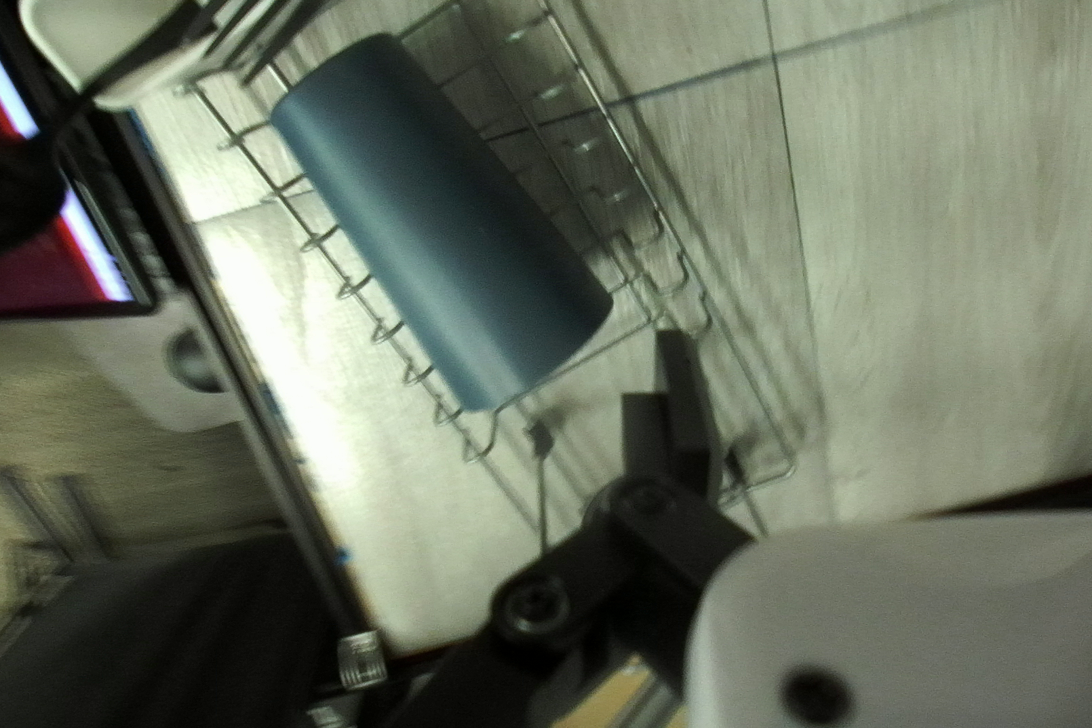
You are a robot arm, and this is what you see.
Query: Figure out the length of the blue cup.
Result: 15.0 cm
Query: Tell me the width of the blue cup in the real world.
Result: 7.2 cm
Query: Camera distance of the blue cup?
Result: 29.6 cm
